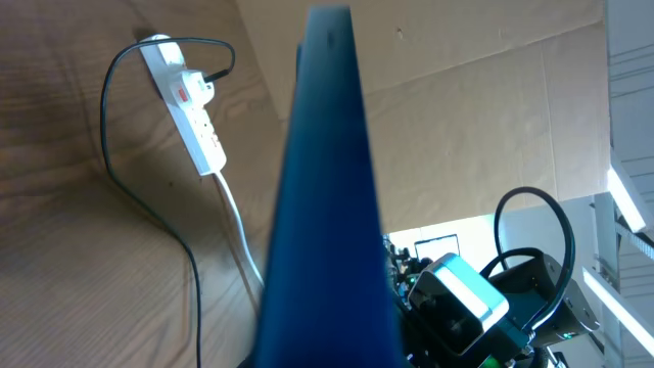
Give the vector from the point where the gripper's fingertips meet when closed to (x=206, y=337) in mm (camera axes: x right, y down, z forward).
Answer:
(-23, -4, -31)

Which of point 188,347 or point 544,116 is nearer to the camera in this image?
point 188,347

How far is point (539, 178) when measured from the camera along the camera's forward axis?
0.82 metres

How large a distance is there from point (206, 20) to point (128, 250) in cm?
49.2

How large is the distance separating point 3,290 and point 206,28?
1.814 ft

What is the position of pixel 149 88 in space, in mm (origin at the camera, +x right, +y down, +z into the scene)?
(-245, -130, 450)

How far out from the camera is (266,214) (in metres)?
0.70

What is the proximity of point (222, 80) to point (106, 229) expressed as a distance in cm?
40.2

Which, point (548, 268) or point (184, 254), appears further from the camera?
point (184, 254)

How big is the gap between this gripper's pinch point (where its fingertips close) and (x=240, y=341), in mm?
27

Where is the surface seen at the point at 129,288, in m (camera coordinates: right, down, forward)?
(-0.213, 0.111, 0.349)

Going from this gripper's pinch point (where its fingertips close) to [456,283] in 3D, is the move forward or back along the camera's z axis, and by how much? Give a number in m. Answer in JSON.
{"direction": "forward", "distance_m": 0.077}

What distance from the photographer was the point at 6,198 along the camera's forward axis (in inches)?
10.38

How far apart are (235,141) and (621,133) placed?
11.278 ft

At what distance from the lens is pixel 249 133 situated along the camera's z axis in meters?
0.71

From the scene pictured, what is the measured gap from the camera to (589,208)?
3091mm

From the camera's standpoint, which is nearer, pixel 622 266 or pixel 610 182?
pixel 610 182

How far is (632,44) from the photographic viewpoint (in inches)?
101.36

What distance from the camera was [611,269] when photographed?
3136mm

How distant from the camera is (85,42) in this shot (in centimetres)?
37.5

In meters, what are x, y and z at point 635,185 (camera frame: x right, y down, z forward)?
(2.684, 0.015, 2.886)

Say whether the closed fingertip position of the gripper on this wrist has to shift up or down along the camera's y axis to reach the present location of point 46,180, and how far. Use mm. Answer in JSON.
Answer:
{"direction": "up", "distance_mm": 37}

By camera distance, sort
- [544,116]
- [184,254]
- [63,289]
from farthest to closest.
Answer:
[544,116] → [184,254] → [63,289]

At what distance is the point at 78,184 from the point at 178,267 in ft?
0.51

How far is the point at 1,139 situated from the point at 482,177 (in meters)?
0.88

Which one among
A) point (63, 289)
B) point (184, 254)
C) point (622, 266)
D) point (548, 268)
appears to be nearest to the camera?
point (548, 268)

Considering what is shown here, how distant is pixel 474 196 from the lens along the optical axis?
0.87 m
